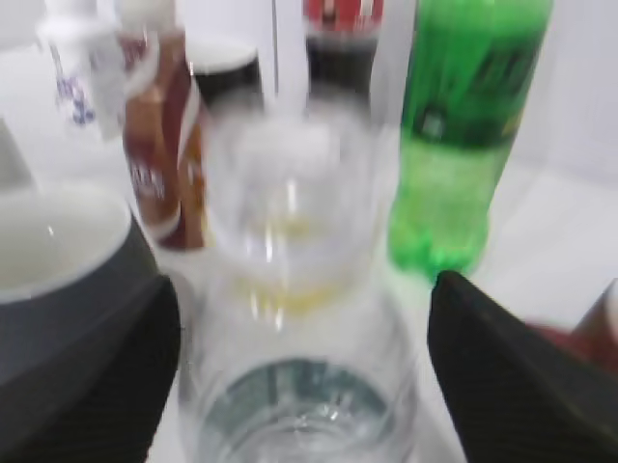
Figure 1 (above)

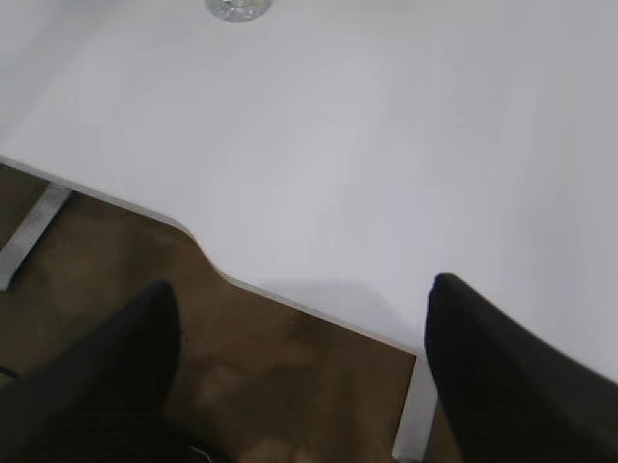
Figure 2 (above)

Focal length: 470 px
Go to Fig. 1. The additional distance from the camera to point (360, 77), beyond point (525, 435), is 30.6 centimeters.
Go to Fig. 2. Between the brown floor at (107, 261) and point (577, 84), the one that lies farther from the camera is the brown floor at (107, 261).
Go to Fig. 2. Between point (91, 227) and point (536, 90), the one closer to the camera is point (536, 90).
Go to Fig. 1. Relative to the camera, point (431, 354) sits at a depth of 12.1 centimeters.
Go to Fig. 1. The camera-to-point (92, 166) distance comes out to 40.2 centimeters.
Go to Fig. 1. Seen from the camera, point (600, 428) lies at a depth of 6.0 centimeters.
